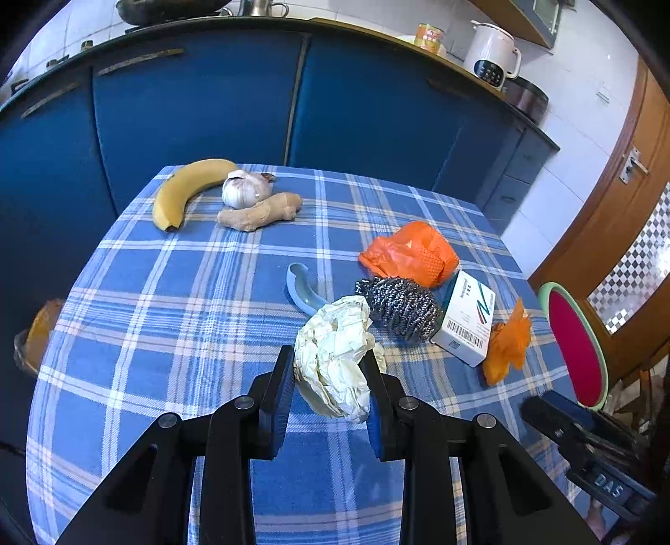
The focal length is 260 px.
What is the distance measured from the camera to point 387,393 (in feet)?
0.274

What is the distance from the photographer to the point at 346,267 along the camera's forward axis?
0.238 meters

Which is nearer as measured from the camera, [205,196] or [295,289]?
[295,289]

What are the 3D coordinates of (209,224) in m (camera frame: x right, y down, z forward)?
(-0.124, -0.065, 0.243)

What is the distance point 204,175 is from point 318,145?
299 mm

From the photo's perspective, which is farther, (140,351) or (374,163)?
(374,163)

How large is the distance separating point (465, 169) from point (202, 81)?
2.540 ft

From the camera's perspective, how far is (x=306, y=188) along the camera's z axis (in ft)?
1.022

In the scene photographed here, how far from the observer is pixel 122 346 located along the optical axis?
0.143m

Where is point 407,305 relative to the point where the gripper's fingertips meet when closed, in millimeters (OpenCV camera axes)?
(56, -22, 48)

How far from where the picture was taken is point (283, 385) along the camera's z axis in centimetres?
8.8

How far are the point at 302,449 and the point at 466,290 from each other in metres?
0.196

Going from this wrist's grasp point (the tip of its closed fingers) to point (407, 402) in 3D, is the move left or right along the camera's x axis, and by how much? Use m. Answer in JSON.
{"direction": "right", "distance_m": 0.026}

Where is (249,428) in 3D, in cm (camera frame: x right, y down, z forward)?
(-2.5, 4.4, 7.0)

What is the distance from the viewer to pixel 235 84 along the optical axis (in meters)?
0.316

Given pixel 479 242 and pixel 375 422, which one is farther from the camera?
pixel 479 242

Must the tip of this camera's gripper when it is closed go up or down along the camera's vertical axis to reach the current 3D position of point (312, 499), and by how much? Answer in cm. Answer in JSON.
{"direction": "down", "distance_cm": 8.9}

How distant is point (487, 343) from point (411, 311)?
82mm

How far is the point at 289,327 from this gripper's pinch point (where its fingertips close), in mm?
63

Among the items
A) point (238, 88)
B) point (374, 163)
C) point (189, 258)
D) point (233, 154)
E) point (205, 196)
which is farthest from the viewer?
point (374, 163)

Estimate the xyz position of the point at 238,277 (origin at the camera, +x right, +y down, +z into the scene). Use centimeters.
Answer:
(-7.6, -0.8, 20.7)

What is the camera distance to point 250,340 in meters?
0.173

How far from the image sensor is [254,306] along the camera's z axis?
0.630 feet

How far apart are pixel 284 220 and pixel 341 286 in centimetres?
10.1

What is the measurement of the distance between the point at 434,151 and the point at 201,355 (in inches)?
28.12

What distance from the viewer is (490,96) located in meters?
0.478

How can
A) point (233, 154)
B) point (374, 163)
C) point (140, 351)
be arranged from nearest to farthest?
point (140, 351), point (233, 154), point (374, 163)
